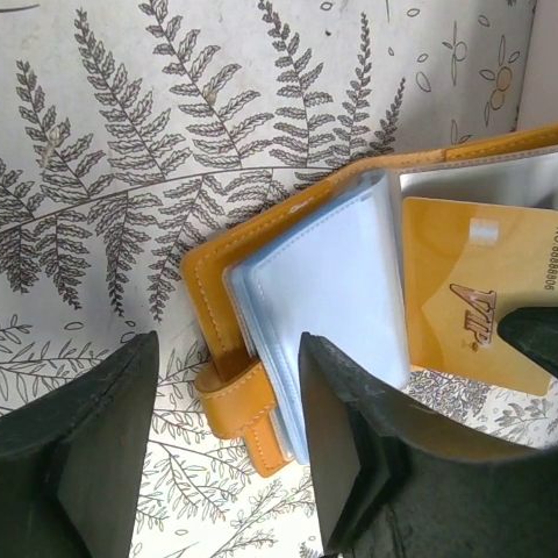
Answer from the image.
Determine the left-right offset of the tan credit card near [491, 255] from the fingertips. I need it in meters.
=> right by 0.086 m
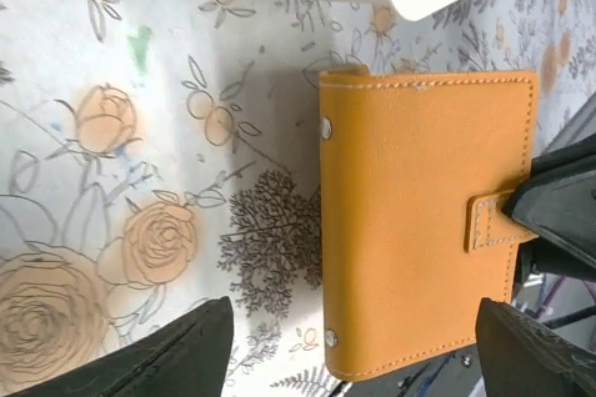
Determine the left-right offset of the card holder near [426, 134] from the fingertips. I need it in meters.
=> right by 0.021 m
